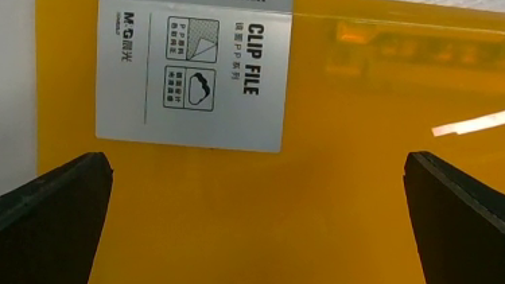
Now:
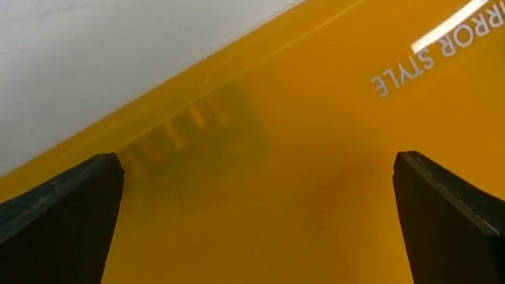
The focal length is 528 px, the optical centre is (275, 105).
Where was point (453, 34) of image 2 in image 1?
moved
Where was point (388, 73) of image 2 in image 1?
moved
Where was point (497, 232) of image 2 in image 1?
on the gripper
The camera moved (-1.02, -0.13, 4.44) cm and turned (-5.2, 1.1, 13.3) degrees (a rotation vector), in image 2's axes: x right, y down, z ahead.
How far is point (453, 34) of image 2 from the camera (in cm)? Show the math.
In image 1: it moved, so can't triangulate
Depth ≈ 15.9 cm
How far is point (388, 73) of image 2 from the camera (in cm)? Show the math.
In image 1: it moved, so can't triangulate
Depth ≈ 16.0 cm
